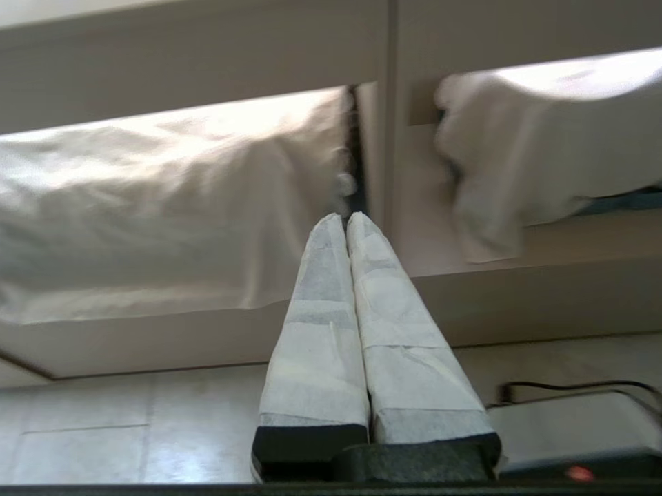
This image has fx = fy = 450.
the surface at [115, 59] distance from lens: 0.363 m
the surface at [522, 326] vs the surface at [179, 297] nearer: The surface at [179, 297]
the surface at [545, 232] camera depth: 0.762 m
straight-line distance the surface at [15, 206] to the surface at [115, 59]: 0.477 m
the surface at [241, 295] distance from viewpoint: 0.752 m
